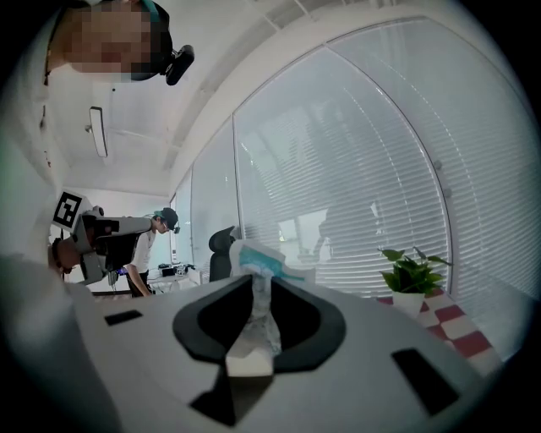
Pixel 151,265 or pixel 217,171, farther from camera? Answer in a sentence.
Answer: Pixel 151,265 is more distant.
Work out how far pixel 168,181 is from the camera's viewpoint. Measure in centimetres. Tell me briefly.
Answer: Maybe 325 centimeters.
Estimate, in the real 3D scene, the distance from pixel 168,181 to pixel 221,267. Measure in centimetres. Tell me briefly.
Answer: Around 384 centimeters.
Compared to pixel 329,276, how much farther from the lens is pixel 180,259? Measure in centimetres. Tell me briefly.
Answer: Something like 157 centimeters.
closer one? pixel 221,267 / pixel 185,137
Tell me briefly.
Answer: Closer: pixel 221,267
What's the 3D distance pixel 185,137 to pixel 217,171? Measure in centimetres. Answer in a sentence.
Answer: My estimate is 221 centimeters.
